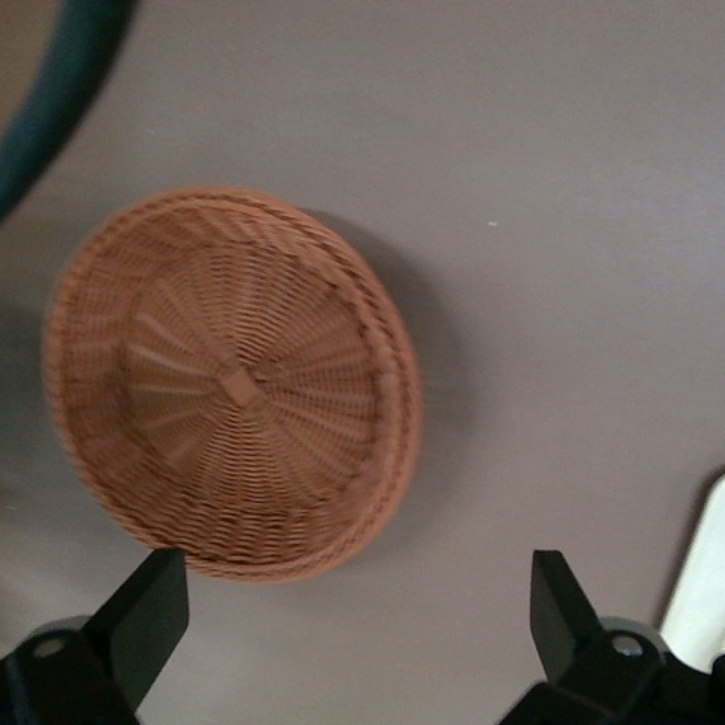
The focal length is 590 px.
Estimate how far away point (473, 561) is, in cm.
46.3
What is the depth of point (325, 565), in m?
0.427
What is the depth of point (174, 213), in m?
0.402
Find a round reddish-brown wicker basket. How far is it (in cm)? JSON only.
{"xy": [230, 363], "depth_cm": 45.5}
